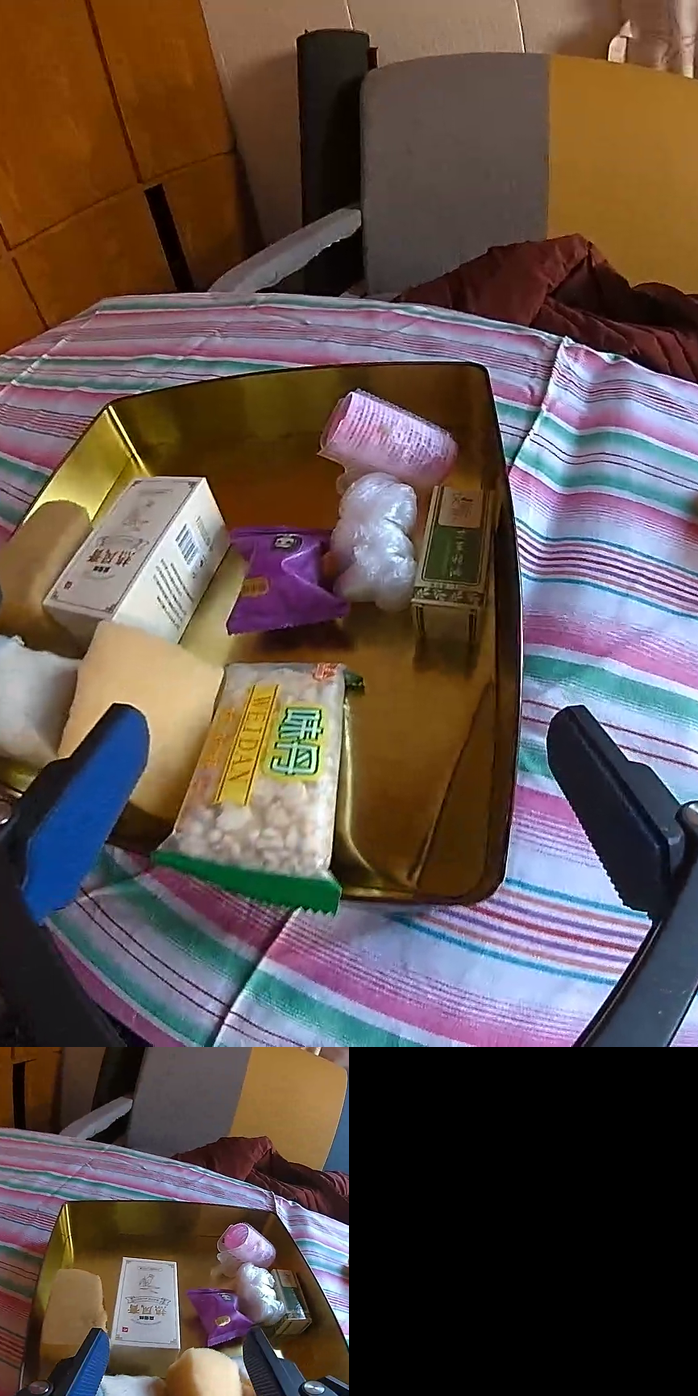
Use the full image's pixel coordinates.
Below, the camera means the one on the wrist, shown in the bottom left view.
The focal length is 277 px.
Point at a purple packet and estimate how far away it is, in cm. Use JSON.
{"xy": [217, 1316], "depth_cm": 24.9}
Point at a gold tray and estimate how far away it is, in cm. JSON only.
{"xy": [321, 1302], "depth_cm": 25.8}
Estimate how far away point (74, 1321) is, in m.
0.185
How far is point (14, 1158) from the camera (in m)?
0.463
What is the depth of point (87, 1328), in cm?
18.3
